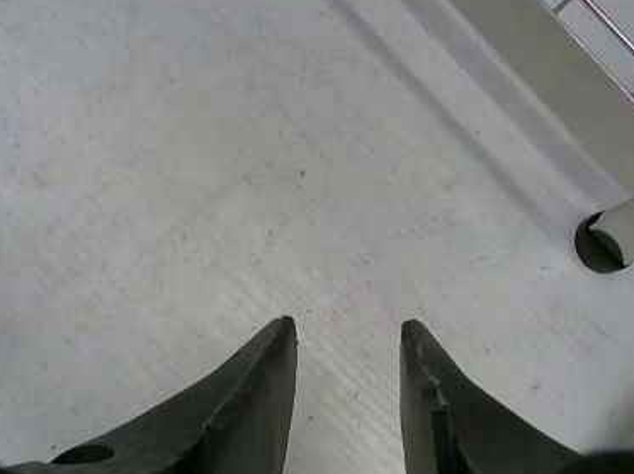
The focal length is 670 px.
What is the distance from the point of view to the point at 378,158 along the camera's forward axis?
0.246 metres

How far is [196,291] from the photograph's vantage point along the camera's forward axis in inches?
8.93

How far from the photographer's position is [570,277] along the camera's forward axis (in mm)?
243

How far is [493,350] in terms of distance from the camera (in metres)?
0.233

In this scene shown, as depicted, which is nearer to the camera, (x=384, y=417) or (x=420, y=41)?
(x=384, y=417)

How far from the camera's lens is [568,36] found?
17.8 cm

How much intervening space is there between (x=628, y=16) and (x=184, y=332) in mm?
221

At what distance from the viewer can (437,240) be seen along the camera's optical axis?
0.241 m

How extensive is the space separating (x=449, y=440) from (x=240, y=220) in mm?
163

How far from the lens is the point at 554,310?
239 mm

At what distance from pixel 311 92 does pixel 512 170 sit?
3.21 inches

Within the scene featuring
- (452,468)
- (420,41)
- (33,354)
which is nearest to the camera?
(452,468)

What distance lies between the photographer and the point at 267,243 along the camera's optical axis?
23.3 cm

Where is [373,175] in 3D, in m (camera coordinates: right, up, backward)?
(0.021, 0.022, -0.244)

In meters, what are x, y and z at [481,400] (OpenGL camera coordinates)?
(0.024, -0.024, -0.096)

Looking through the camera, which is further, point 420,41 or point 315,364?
point 420,41

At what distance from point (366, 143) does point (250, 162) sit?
1.69 inches

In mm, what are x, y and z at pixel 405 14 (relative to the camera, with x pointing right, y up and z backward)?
(35, 87, -262)

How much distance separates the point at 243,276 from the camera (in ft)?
0.754

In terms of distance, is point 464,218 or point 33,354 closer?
point 33,354

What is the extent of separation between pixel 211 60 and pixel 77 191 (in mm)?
67

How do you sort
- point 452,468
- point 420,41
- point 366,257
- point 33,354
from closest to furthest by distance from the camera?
point 452,468
point 33,354
point 366,257
point 420,41
